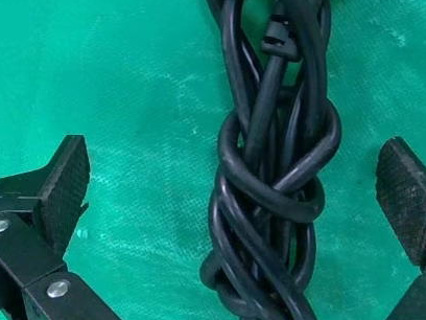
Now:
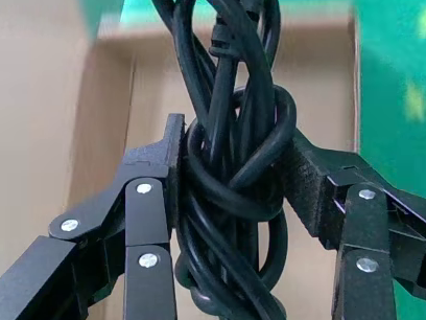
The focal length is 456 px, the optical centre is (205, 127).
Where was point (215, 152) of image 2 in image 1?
moved
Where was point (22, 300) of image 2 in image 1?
on the gripper
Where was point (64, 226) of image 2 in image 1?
on the gripper
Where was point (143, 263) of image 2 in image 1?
on the gripper
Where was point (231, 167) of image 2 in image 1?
moved
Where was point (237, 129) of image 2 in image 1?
moved
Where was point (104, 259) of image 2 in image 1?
on the gripper
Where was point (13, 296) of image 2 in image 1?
on the gripper
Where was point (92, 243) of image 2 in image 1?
on the gripper
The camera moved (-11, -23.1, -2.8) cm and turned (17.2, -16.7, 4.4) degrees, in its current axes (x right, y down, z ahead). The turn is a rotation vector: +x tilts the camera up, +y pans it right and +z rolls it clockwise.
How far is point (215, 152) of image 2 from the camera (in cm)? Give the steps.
In image 1: it moved, so can't triangulate
Depth ≈ 14.5 cm
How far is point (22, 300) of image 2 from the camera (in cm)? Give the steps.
In image 1: it moves with the camera, so can't triangulate
Depth ≈ 8.5 cm
